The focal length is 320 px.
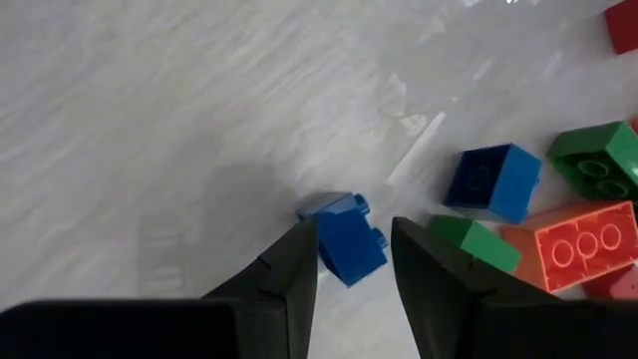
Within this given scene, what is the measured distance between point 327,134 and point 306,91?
0.074 ft

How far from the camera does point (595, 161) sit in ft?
0.54

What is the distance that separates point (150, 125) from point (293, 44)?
75mm

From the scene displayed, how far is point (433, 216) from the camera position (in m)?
0.17

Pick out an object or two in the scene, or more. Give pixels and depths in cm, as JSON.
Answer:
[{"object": "orange brick", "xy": [568, 247], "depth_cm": 16.0}, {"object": "small blue block", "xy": [343, 237], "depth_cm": 12.4}]

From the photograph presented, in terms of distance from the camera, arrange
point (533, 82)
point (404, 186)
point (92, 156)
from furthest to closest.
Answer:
point (533, 82), point (404, 186), point (92, 156)

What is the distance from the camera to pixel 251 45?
14.9 cm

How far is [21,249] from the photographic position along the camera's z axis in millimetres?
125

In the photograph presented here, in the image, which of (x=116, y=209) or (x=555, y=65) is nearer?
(x=116, y=209)

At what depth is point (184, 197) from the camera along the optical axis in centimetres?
14.0

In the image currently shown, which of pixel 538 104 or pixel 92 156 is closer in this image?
pixel 92 156

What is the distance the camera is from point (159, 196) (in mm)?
138

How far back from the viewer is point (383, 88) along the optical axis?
0.538 ft

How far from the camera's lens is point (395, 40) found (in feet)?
0.55

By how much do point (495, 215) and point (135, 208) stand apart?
15.7cm

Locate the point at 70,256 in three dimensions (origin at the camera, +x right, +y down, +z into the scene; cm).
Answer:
(-10.0, 3.1, 12.9)

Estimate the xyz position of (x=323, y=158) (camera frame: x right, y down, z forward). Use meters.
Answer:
(0.002, -0.010, 0.155)
